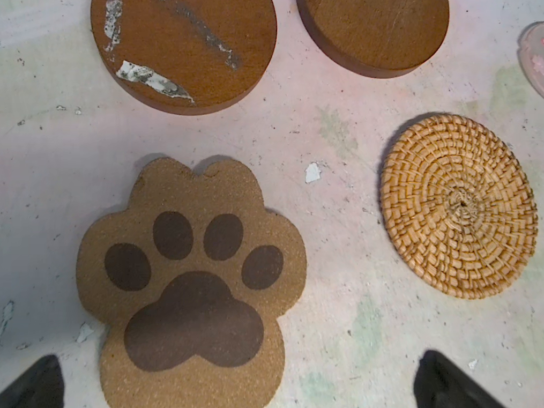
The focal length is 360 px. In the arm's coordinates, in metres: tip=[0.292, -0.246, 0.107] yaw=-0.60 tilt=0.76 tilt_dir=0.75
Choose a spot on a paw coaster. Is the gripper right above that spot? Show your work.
Paw coaster: at (190, 292)
Spot straight below the gripper: (197, 317)
Gap right in the picture ≈ -0.004 m
Gap up in the picture ≈ 0.011 m
Picture right, in the arm's axes = (cos(yaw), sin(yaw)) = (cos(-0.60), sin(-0.60)) = (0.825, -0.565)
Picture up, in the arm's axes = (-sin(yaw), cos(yaw)) = (0.565, 0.825)
Move = gap right × picture right + gap up × picture up = -0.004 × (0.825, -0.565) + 0.011 × (0.565, 0.825) = (0.003, 0.011) m
Goal = tip + move = (0.292, -0.246) + (0.003, 0.011) = (0.295, -0.235) m
Length of the move = √(0.003² + 0.011²) = 0.011 m
Lined up (within 0.02 m)? 0.011 < 0.02, so yes
